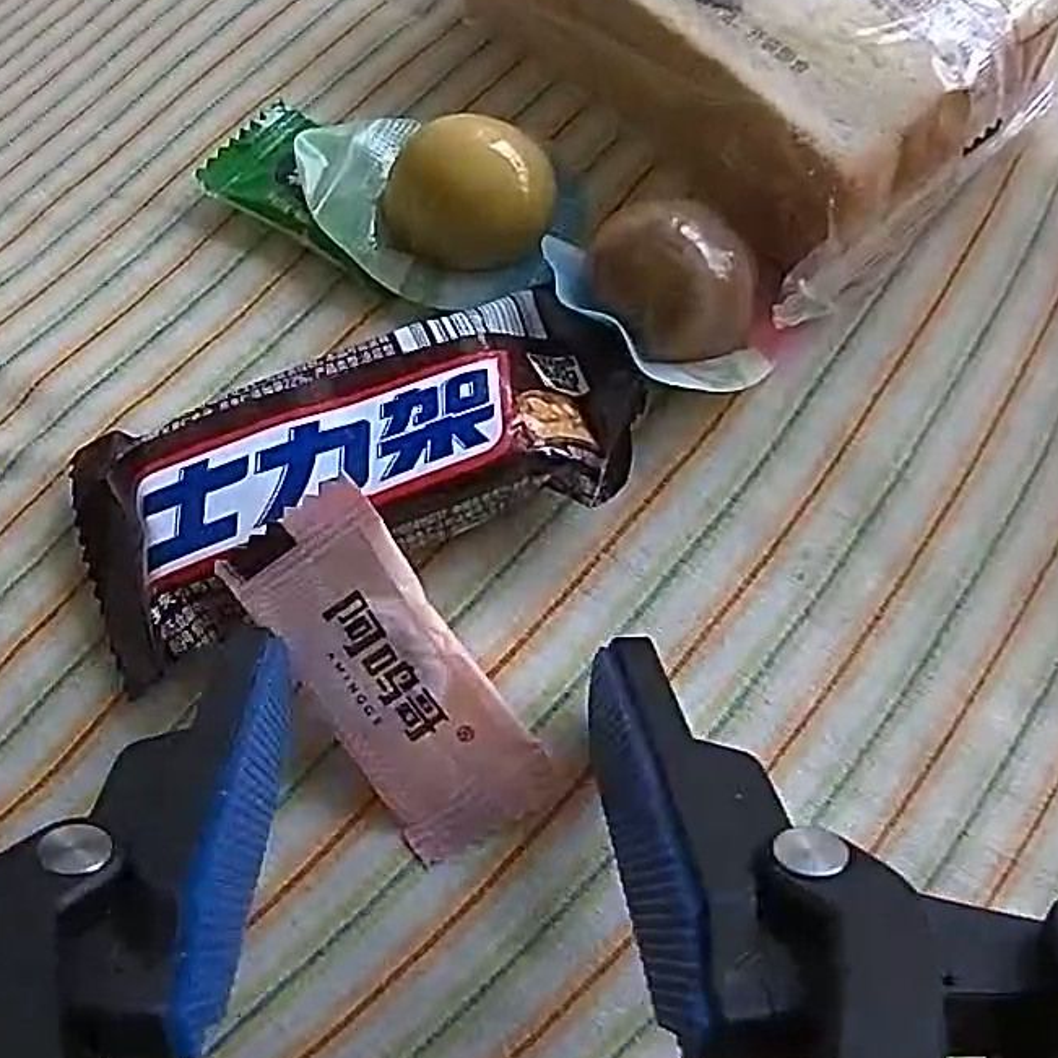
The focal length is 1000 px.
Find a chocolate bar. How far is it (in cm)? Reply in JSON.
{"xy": [340, 467], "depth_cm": 13.0}
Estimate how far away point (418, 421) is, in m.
0.133
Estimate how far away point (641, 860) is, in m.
0.091
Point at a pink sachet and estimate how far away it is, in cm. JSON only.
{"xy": [405, 680], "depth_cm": 12.1}
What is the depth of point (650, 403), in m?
0.148
